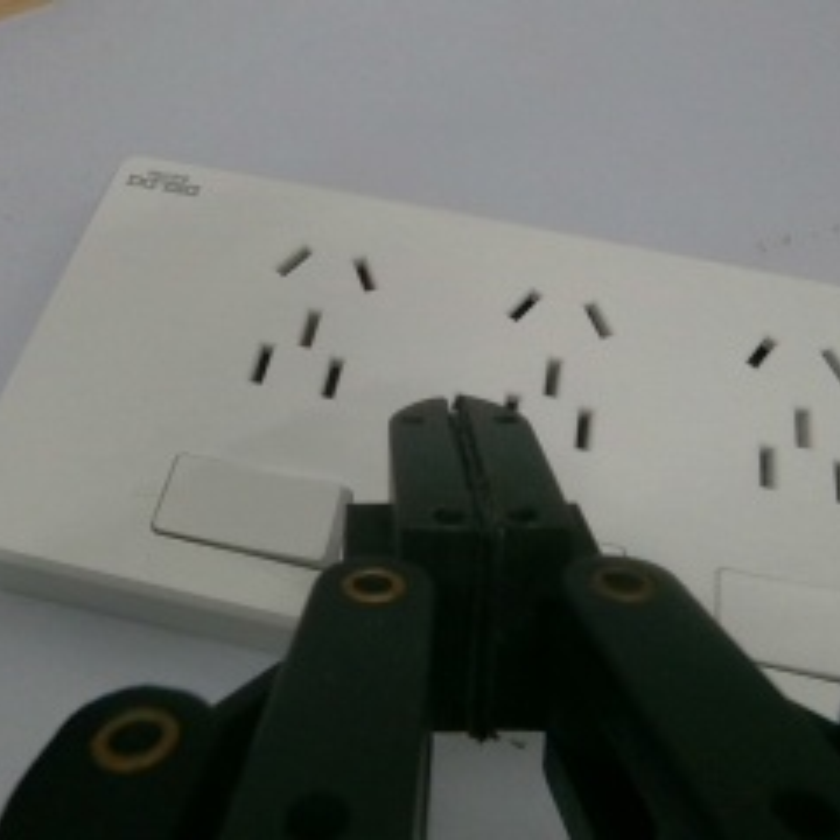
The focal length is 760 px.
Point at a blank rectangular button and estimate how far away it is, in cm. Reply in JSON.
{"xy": [257, 512], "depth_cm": 12.0}
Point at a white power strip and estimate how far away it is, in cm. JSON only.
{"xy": [824, 446], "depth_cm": 13.0}
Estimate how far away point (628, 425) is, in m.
0.130
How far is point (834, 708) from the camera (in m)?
0.108
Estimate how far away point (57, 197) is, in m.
0.183
